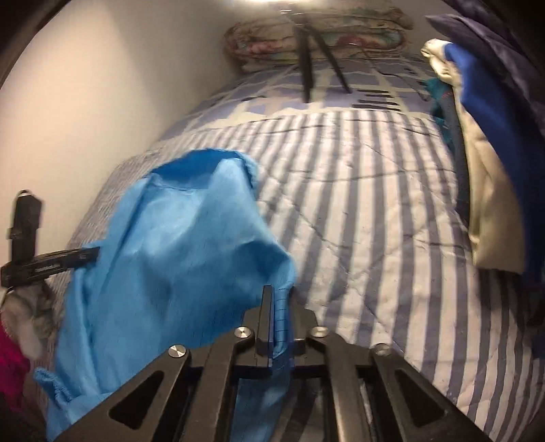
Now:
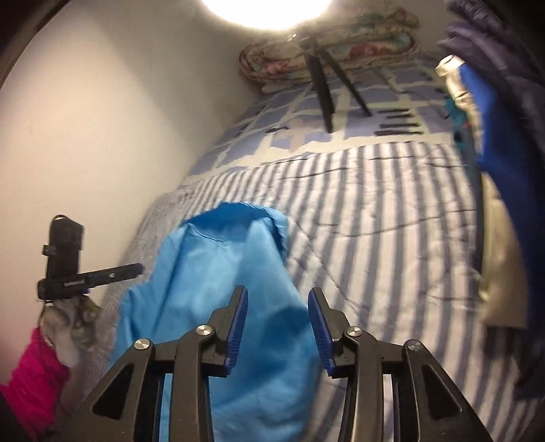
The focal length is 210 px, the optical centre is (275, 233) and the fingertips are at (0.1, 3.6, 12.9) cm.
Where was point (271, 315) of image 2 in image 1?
[236, 248]
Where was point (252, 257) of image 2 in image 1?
[218, 191]
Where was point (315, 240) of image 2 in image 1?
[287, 185]
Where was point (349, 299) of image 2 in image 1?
[326, 239]
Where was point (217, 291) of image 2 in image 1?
[175, 233]
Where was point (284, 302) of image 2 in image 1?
[252, 236]
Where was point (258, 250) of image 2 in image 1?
[226, 184]
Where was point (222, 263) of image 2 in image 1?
[183, 208]
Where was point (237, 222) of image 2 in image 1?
[204, 171]
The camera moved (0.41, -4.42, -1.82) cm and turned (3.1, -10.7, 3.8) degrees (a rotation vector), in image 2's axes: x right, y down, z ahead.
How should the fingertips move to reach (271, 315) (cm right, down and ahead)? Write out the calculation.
Match in image 1: (236, 248)
Lens distortion: too large to triangulate
Depth ≈ 15.7 cm
Right of the camera ≈ -0.3 cm
Down from the camera ≈ 6.5 cm
From the fingertips = (right, down, depth) - fingertips = (-0.3, 6.5, 15.7) - (0.1, 3.6, 12.9) = (-0.4, 2.9, 2.8) cm
Would closing now pinch that exact spot? no
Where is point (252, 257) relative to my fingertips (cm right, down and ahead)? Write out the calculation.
Match in image 1: (218, 191)
Lens distortion: small
Corrected for the turn = (218, 191) rotated by (-3.1, 10.7, -3.8) degrees = (257, 206)
Parallax in y = 206 - 257 = -51 px
Pixels from centre = 206 - 233 = -27 px
Depth = (focal length * move down - pixels from centre * move ahead) / parallax = (210 * (-4.42) - (-27) * (-1.82)) / (-51) = (-928.2 - 49.14) / (-51) = -977.34 / (-51) = 19.2 cm
Right of the camera = (x - centre x) * depth / focal length = (252 - 275) * 19.2 / 210 = -2.1 cm
Down from the camera = (y - centre y) * depth / focal length = (257 - 233) * 19.2 / 210 = 2.2 cm
From the fingertips = (right, down, depth) - fingertips = (-2.1, 2.2, 19.2) - (0.1, 3.6, 12.9) = (-2.2, -1.4, 6.3) cm
Would closing now pinch that exact spot? no
